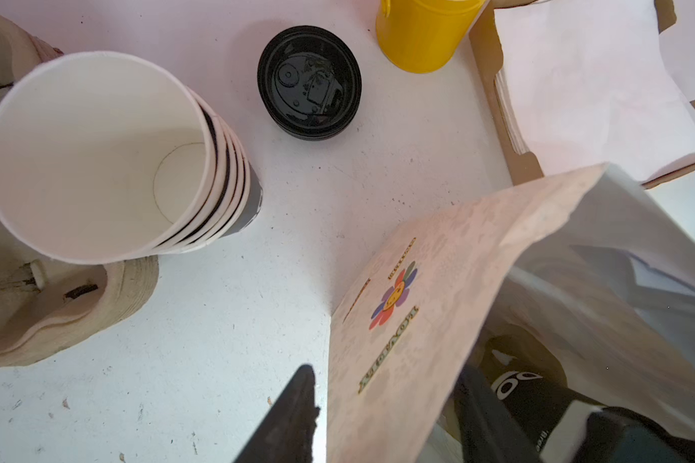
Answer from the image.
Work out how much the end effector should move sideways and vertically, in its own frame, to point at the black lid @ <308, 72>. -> left: 7.2 centimetres, then up: 4.3 centimetres
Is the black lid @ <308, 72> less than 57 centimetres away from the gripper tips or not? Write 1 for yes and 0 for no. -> 1
